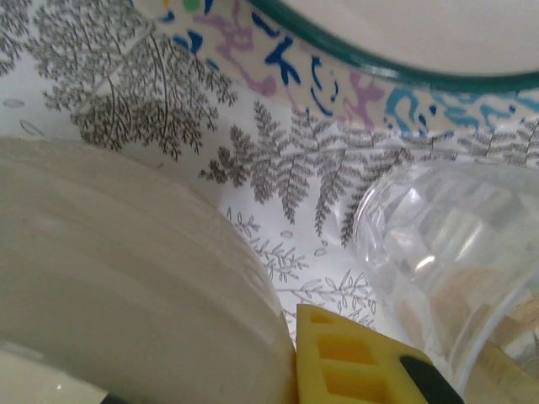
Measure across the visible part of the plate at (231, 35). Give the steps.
True size: about 13.5 cm
Opposite edges: (155, 20), (504, 126)
Size in the image = sqrt((504 - 155)^2 + (126 - 20)^2) = 365 px
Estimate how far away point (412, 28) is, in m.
0.113
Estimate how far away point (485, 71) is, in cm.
12.2
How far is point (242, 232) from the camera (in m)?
0.129
